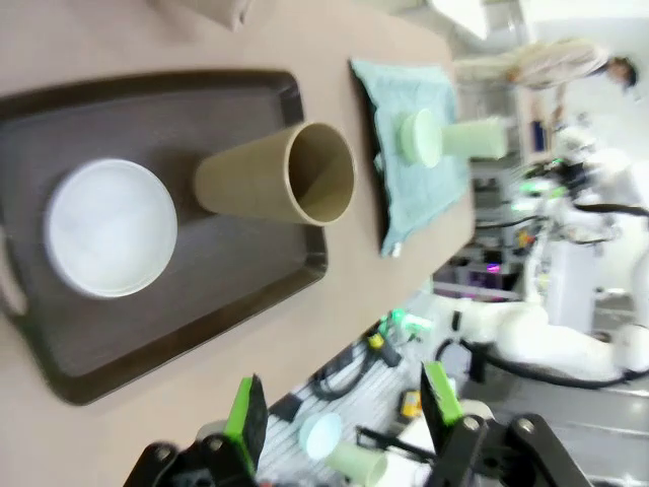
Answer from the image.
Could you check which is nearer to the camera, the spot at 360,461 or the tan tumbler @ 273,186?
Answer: The tan tumbler @ 273,186
